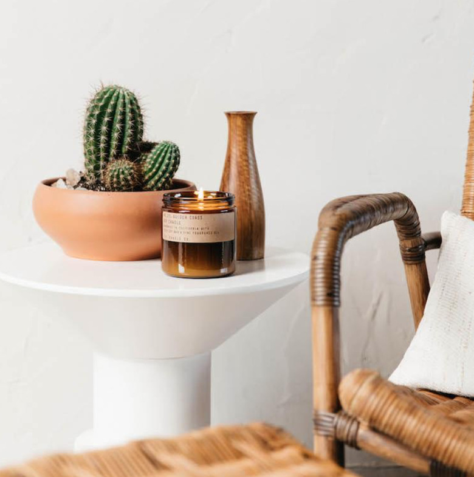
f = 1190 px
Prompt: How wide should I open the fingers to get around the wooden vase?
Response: approx. 0.06 metres

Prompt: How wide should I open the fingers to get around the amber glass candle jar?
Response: approx. 0.10 metres

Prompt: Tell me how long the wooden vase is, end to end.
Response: approx. 0.21 metres

